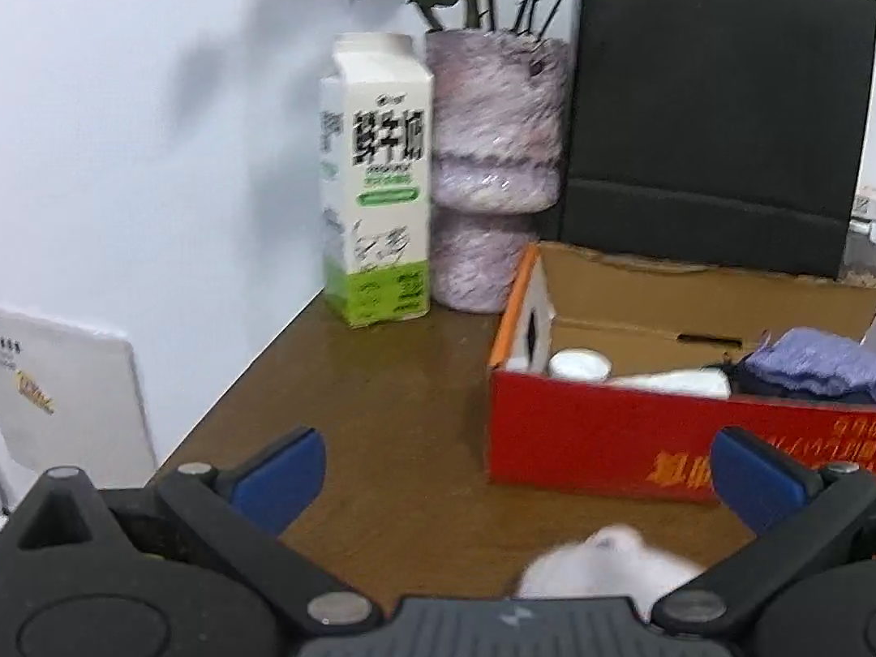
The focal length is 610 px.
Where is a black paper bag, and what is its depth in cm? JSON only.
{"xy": [722, 88], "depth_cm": 45.8}
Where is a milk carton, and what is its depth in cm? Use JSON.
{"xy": [375, 157], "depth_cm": 44.5}
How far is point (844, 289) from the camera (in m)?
0.479
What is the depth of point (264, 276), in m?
0.665
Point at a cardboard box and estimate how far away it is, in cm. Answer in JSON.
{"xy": [650, 315], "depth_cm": 51.0}
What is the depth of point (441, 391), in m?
0.404
